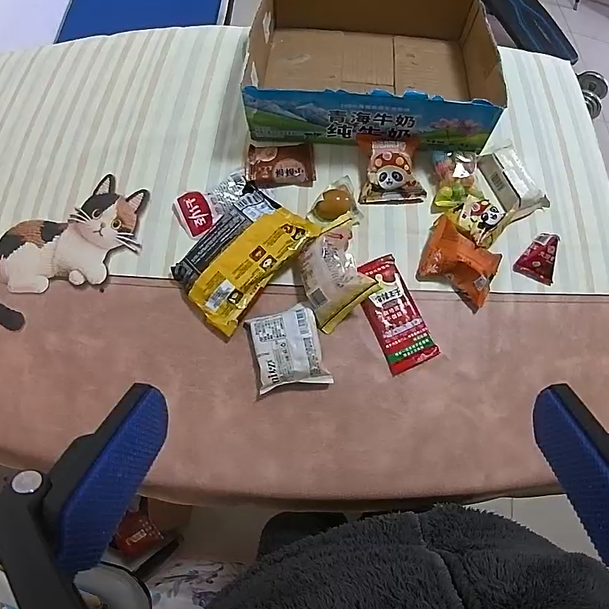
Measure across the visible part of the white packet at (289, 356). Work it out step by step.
Actual size ≈ 8.1 cm
Opposite edges: (280, 313), (295, 382)
Apparent size = √((295 - 280)² + (382 - 313)²) = 71 px
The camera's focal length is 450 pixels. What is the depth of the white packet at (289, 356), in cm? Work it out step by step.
Distance from the camera = focal length × actual size / apparent size = 450 × 8.1 / 71 = 51.3 cm
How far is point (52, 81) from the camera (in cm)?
63.2
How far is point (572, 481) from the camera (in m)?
0.090
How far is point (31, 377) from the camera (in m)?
0.460
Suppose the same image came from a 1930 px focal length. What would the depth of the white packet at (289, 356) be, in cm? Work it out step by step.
Distance from the camera = focal length × actual size / apparent size = 1930 × 8.1 / 71 = 220.2 cm
